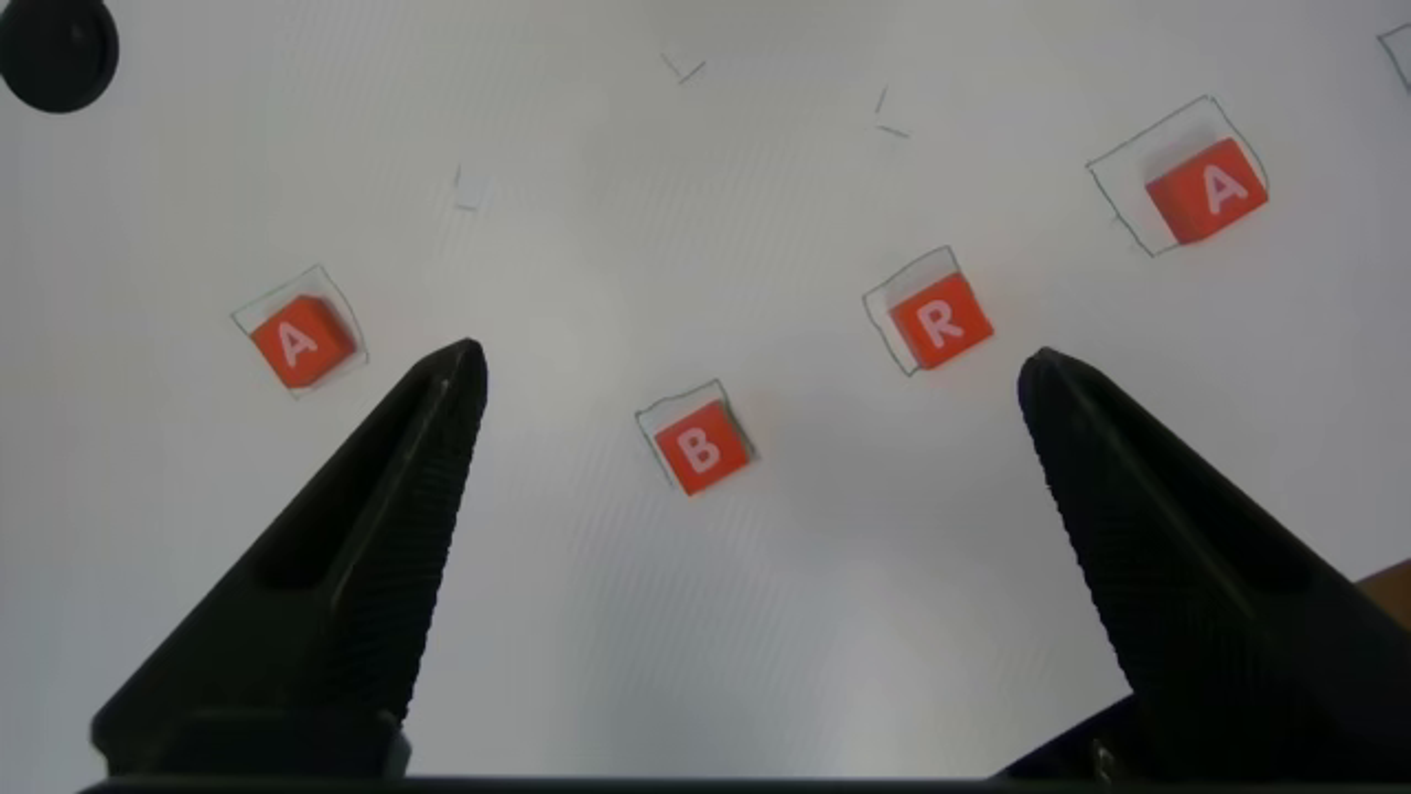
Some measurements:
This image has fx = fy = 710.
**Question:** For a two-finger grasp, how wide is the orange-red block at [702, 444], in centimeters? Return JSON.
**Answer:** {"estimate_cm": 3.2}

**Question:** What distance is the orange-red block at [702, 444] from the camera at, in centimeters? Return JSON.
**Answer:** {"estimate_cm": 29.4}

